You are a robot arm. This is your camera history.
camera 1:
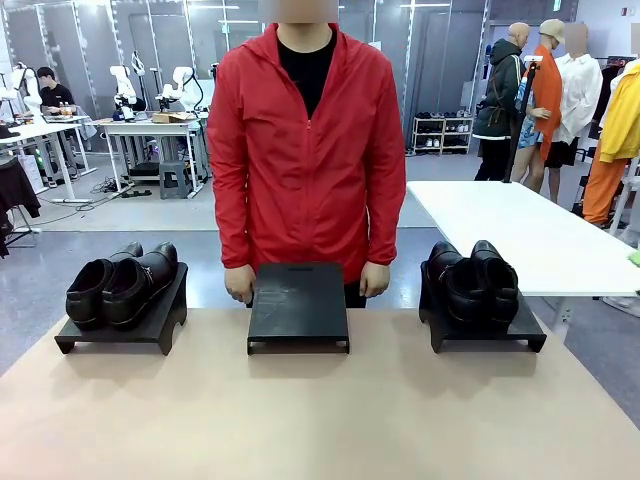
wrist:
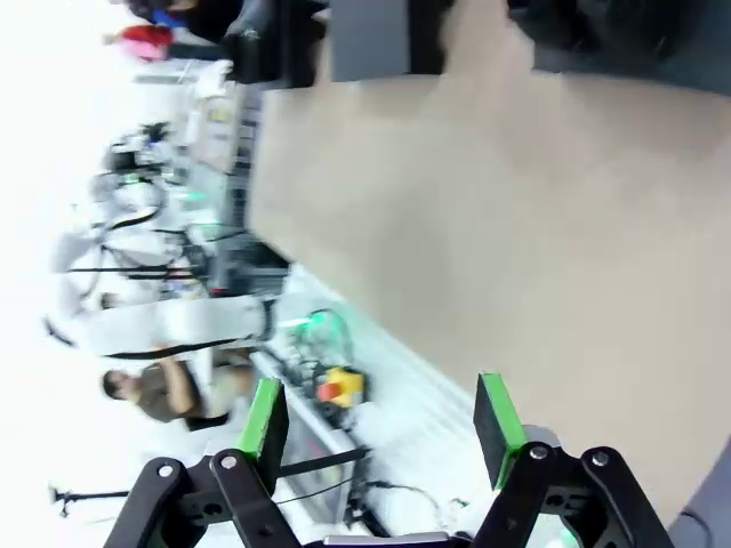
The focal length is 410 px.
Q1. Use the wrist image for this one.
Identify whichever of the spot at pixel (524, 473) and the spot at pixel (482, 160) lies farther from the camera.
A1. the spot at pixel (482, 160)

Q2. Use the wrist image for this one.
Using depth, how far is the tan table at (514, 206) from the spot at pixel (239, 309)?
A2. about 777 millimeters

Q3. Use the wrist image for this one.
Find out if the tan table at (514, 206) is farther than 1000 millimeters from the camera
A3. no

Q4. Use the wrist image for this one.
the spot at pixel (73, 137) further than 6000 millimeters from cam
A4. no

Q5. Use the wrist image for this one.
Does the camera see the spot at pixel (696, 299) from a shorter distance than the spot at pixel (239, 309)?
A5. yes

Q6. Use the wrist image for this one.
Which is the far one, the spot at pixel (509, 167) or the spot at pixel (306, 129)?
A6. the spot at pixel (306, 129)

